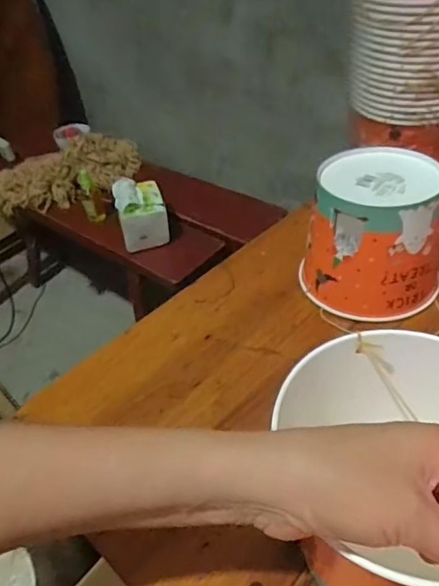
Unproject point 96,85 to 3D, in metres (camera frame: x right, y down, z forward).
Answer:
(-0.381, -0.642, 1.531)

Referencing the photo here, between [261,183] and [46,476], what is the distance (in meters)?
1.163

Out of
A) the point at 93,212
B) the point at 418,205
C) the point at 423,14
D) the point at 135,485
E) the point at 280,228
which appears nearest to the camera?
the point at 135,485

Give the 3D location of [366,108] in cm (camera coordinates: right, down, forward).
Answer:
(18.8, -23.5, 62.3)

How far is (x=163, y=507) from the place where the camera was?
23.1 centimetres

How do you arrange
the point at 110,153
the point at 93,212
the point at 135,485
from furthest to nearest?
1. the point at 110,153
2. the point at 93,212
3. the point at 135,485

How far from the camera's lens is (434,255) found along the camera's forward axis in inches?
20.53

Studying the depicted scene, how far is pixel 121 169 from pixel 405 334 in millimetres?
1042

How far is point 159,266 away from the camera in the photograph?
40.58 inches

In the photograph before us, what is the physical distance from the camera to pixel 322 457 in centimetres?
21.0

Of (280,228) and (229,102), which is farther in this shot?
(229,102)

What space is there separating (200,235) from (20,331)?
2.789ft

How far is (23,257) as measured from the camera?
163.7 cm

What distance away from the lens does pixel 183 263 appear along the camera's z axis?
104.1 centimetres

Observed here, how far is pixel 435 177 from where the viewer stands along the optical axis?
49.9cm

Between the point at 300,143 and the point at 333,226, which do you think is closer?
the point at 333,226

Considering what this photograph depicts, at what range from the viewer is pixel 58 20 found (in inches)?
59.21

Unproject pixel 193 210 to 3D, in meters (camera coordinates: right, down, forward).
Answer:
(-0.064, -0.207, 1.239)

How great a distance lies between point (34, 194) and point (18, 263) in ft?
1.585

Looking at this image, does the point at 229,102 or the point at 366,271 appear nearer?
the point at 366,271

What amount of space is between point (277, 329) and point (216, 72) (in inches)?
37.22

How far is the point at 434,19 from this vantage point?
524 mm

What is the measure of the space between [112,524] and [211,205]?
104.9 centimetres
